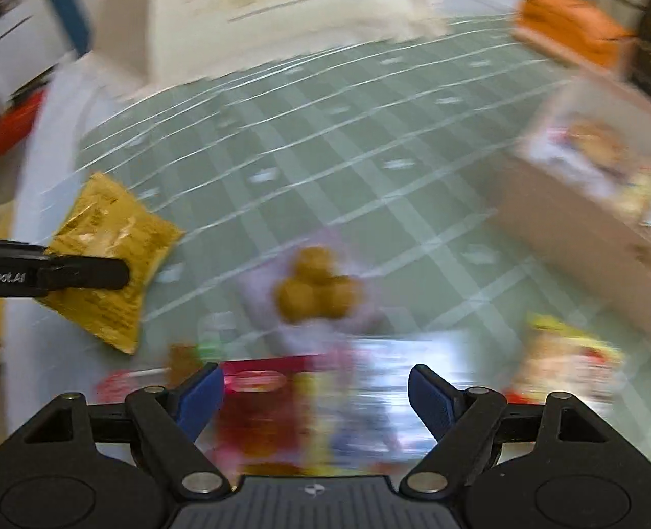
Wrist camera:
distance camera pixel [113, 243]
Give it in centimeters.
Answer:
I'd say 22.3 cm.
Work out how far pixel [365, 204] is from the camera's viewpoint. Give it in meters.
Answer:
It's about 0.277 m away.
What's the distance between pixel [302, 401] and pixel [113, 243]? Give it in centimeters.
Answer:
About 15.8 cm apart.
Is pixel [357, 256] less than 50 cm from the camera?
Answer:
yes
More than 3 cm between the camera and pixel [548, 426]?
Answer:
yes
